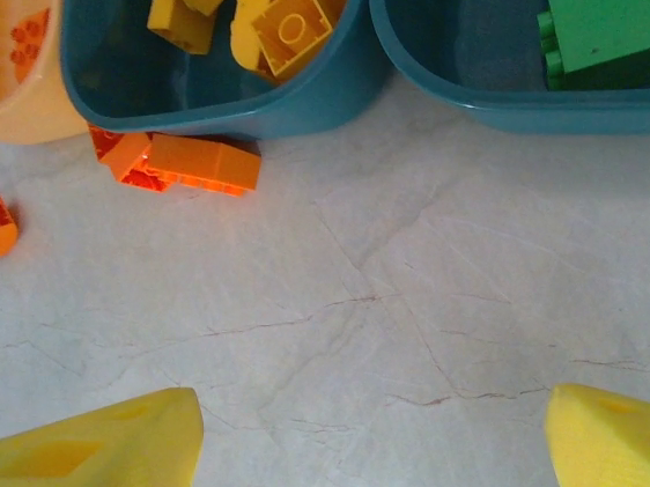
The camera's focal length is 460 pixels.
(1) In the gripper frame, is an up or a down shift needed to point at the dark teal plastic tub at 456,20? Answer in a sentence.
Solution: In gripper coordinates, the vertical direction toward the dark teal plastic tub at 456,20 is up.
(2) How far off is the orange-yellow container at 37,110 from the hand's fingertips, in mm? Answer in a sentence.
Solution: The distance separating the orange-yellow container at 37,110 from the fingertips is 253 mm.
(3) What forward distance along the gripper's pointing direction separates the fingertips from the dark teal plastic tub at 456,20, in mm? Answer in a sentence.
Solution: To be level with the dark teal plastic tub at 456,20, the gripper must still advance 160 mm.
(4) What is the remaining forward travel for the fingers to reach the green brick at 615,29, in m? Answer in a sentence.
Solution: Projected onto the approach axis, the distance from the fingertips to the green brick at 615,29 comes to 0.101 m.
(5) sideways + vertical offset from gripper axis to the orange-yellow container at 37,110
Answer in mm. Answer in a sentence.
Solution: The in-plane displacement from the gripper axis to the orange-yellow container at 37,110 amounts to 178 mm to the left and 28 mm up.
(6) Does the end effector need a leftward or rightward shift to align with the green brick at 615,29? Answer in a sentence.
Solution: Aligning the TCP with the green brick at 615,29 requires a shift to the right.
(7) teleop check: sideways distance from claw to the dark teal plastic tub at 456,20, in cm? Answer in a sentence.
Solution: For the fingers to line up with the dark teal plastic tub at 456,20, the hand should shift 3.9 cm to the right.
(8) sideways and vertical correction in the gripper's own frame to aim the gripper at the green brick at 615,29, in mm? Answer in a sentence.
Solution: To line the gripper up with the green brick at 615,29 in its own frame, it should move 83 mm to the right and 69 mm up.
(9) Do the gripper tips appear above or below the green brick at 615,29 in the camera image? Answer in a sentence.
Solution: The gripper tips appear below the green brick at 615,29 in the camera image.
